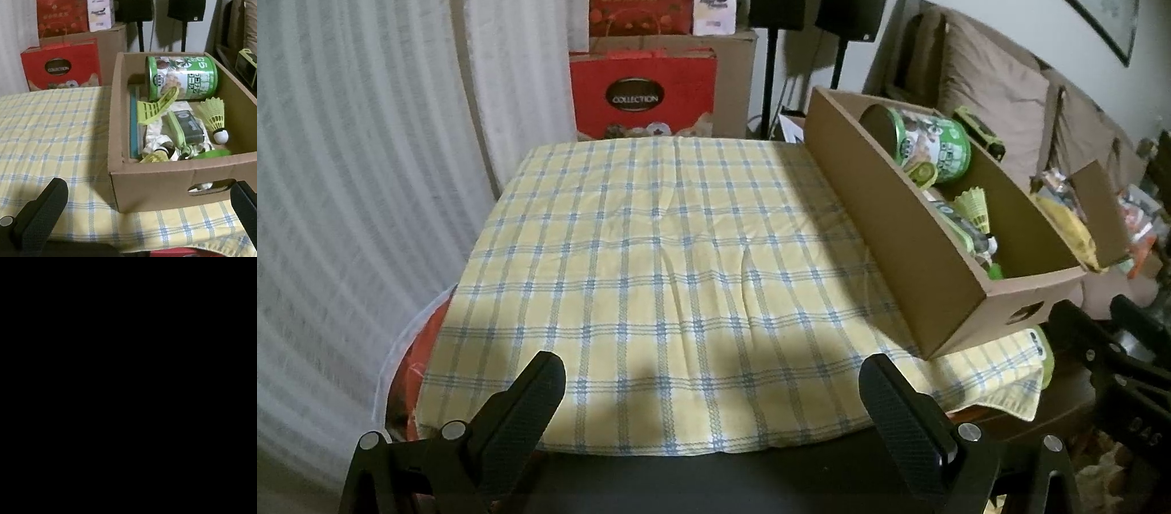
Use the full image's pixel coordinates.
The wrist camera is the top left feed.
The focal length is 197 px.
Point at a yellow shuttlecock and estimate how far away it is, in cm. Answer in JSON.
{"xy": [215, 115], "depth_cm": 34.5}
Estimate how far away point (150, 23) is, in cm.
106.0
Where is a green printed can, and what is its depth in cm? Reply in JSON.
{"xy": [183, 77], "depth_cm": 38.7}
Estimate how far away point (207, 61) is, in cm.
40.2
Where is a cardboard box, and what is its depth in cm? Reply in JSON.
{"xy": [154, 186], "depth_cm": 20.0}
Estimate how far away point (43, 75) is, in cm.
71.6
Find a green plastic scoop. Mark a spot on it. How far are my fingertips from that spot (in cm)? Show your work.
Where the fingertips would meet: pixel (150, 177), depth ≈ 12.9 cm
Green plastic scoop: pixel (154, 108), depth ≈ 40.7 cm
Forward = object depth − fingertip depth = 40.7 − 12.9 = 27.8 cm
Right of the fingertips ≈ 1.1 cm
Down from the fingertips ≈ -6.8 cm
Distance = √(forward² + right² + down²) = √(27.8² + 1.1² + (-6.8)²) = 28.6 cm
